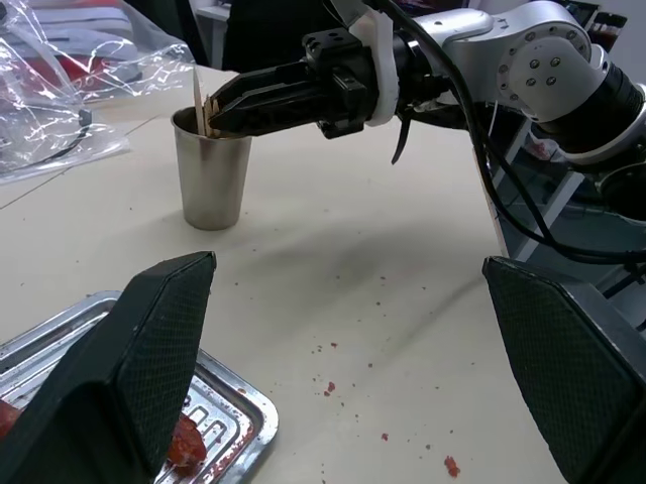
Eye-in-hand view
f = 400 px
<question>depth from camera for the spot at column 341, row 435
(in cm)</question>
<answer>Depth: 21.8cm.</answer>
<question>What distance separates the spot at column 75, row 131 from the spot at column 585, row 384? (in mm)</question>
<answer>They're about 473mm apart.</answer>
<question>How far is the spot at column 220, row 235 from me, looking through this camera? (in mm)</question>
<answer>Looks like 339mm.</answer>
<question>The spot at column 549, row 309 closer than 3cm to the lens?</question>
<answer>Nope</answer>
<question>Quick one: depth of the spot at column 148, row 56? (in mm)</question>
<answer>Estimated at 502mm.</answer>
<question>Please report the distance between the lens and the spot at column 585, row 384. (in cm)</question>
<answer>Roughly 6.5cm from the viewpoint.</answer>
